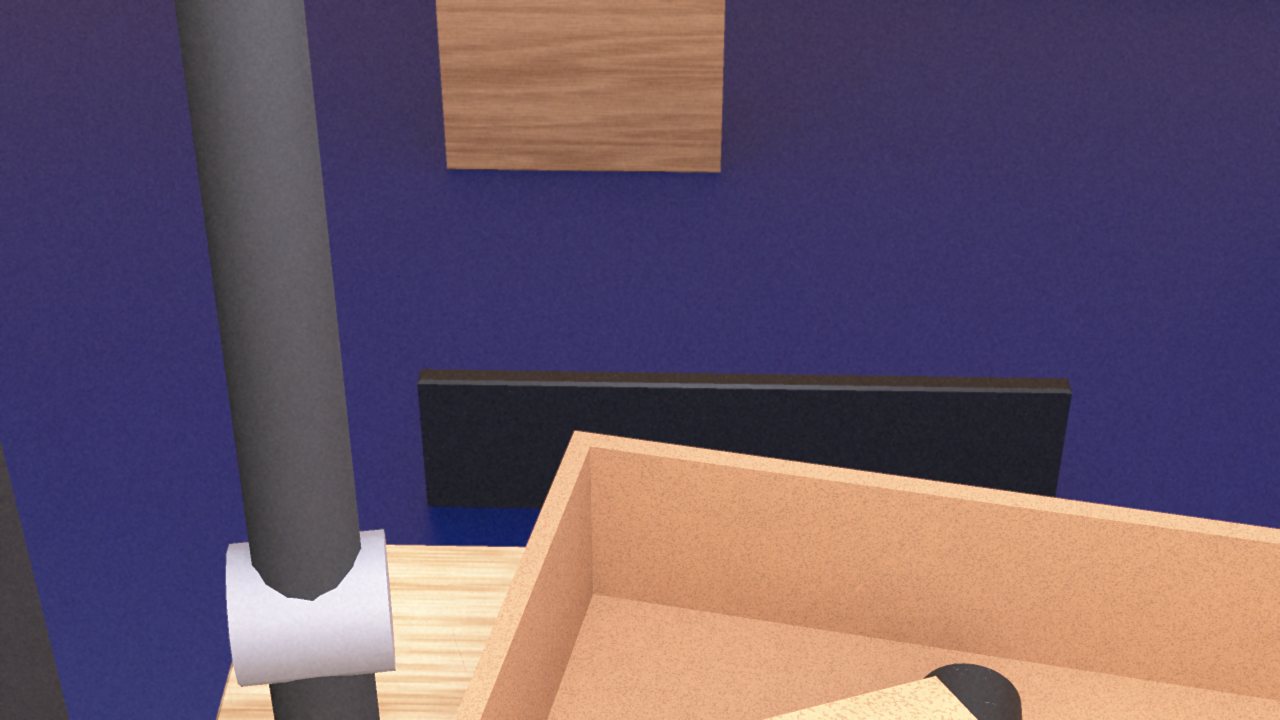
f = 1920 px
### Need to know if pixel column 831, row 717 is further from the camera than pixel column 1259, row 506.
Options: No | Yes
No

### What distance is pixel column 690, row 496 from the camera at?
Options: 53.8 cm | 113.4 cm
113.4 cm

### Which sits further from the lens, pixel column 272, row 369 or pixel column 650, row 659?
Options: pixel column 650, row 659 | pixel column 272, row 369
pixel column 650, row 659

### How far apart, point to point, are pixel column 650, row 659 and pixel column 1259, row 506?
Options: 293.4 cm | 534.6 cm | 88.4 cm | 161.0 cm
161.0 cm

### How far into the scene is pixel column 213, row 541, counting from the camera?
Options: 248.5 cm | 65.0 cm | 127.1 cm
248.5 cm

